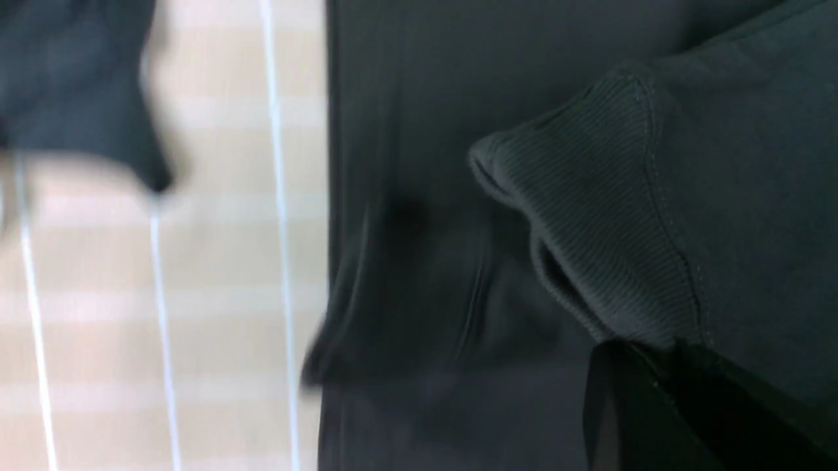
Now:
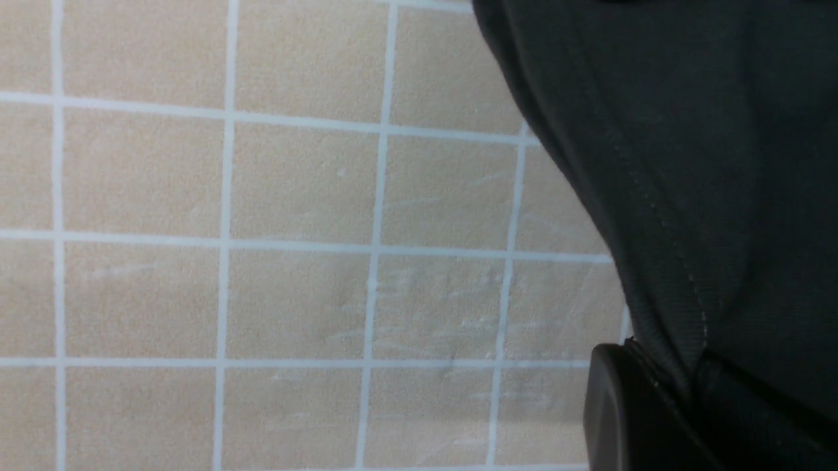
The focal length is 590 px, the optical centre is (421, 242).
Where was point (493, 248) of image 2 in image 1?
out of view
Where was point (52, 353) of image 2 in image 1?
out of view
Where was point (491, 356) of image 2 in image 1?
out of view
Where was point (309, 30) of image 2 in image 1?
out of view
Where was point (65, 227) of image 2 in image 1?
out of view
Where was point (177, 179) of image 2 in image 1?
out of view
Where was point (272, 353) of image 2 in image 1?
out of view
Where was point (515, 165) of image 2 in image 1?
out of view
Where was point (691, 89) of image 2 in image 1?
out of view
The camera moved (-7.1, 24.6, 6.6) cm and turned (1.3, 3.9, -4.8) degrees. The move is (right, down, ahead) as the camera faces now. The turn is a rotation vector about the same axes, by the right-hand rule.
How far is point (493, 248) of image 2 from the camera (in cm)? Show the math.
Match in image 1: out of view, so can't triangulate
Estimated depth ≈ 20.7 cm
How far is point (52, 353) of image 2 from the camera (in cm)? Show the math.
Match in image 1: out of view, so can't triangulate
Estimated depth ≈ 18.4 cm
